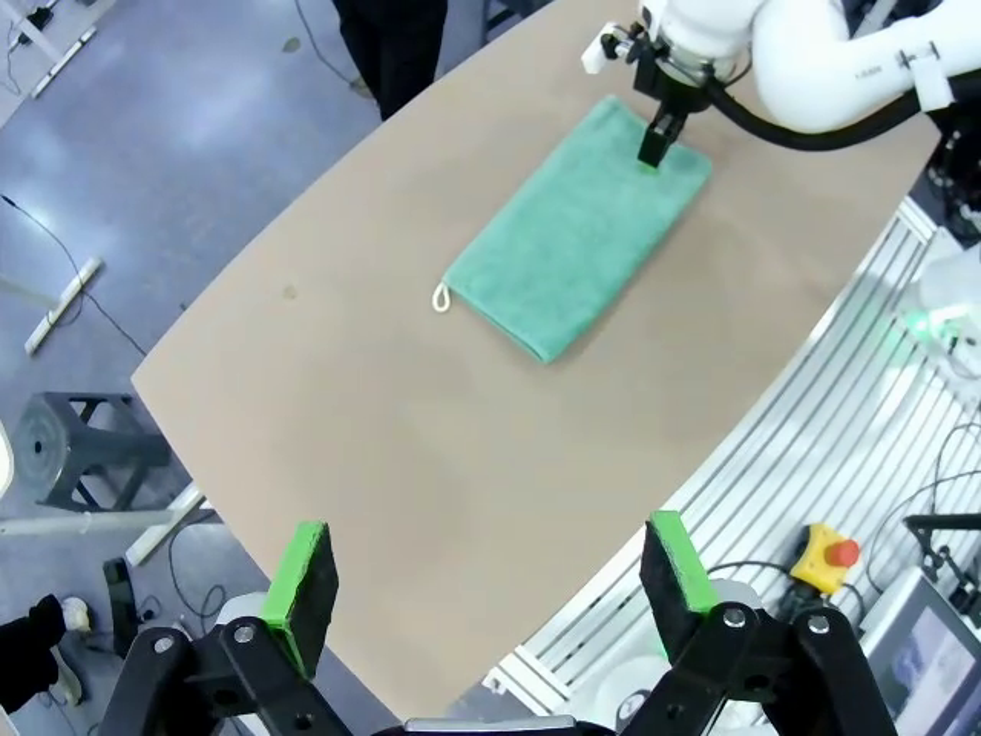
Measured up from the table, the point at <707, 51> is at 22.7 cm.
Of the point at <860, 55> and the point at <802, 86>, the point at <802, 86> is lower.
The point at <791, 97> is 27.2 cm above the table.
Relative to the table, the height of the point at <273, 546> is 0.0 cm.
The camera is 61.9 cm above the table.
